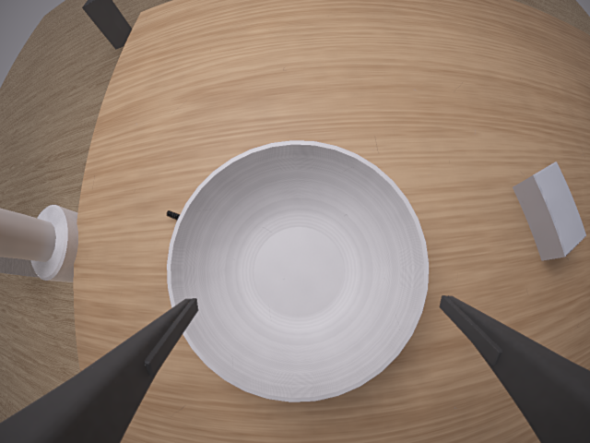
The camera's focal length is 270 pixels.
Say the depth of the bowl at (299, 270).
It's 8.2 in away.
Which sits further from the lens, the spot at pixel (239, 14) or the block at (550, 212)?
Farther: the spot at pixel (239, 14)
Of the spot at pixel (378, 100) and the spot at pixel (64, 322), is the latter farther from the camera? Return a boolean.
True
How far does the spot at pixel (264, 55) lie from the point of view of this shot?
That's 10.4 in.
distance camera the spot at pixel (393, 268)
7.1 in from the camera.
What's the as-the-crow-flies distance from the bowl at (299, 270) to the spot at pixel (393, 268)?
Straight line: 2.8 in.
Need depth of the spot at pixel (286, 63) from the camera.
The depth is 10.2 in.
